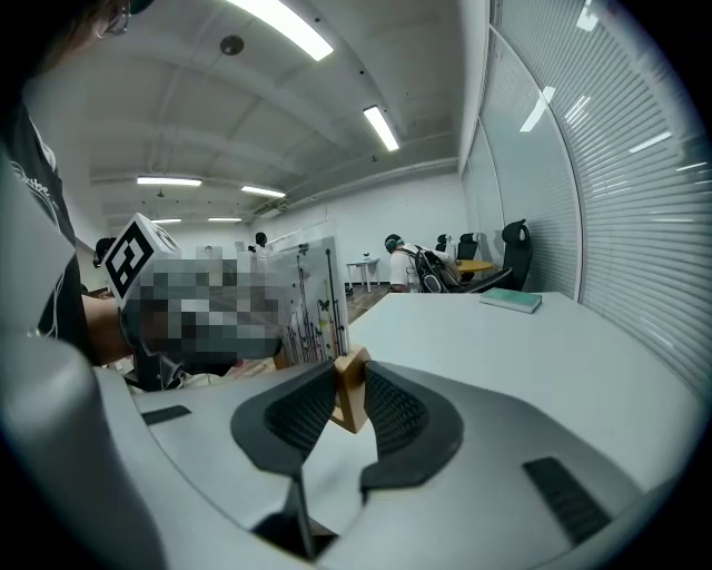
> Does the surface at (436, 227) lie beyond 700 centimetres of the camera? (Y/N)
N
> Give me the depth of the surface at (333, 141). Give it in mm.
around 3302 millimetres
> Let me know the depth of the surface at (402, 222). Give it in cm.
around 412.2 centimetres
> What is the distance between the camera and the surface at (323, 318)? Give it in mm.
around 111 millimetres
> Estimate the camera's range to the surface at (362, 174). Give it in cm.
around 405.3 centimetres
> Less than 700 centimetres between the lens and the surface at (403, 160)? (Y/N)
Y
